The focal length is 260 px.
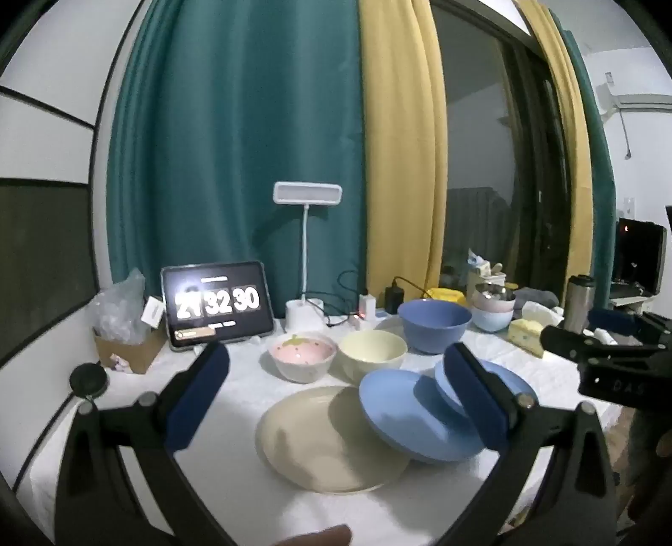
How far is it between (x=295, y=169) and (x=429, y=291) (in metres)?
0.492

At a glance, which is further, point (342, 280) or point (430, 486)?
point (342, 280)

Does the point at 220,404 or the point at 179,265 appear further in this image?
the point at 179,265

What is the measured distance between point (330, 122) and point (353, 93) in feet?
0.378

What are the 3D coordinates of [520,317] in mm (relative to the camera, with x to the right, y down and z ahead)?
(477, 115, 544)

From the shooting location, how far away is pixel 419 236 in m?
0.670

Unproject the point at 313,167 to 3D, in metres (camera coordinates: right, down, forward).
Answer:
(-0.054, -0.256, 0.591)

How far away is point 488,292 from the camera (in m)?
0.597

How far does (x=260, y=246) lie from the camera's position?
635mm

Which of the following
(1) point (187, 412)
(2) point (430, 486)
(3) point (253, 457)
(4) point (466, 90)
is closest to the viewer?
(1) point (187, 412)

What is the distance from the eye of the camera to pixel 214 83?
462 mm

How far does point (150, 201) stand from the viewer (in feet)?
1.677

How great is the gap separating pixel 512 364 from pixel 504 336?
13.6 centimetres

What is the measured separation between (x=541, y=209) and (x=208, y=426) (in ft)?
4.744

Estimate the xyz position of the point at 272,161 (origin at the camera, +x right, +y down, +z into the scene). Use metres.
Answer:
(-0.151, -0.268, 0.573)

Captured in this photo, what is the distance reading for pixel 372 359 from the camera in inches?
18.70

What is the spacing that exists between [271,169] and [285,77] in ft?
0.820

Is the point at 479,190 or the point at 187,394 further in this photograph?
the point at 479,190

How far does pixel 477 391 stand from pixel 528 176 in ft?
4.846

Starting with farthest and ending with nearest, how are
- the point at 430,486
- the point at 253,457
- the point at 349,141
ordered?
1. the point at 349,141
2. the point at 253,457
3. the point at 430,486

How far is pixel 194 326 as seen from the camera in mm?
484

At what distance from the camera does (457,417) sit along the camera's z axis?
0.962 feet

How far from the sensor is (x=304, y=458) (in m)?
0.250
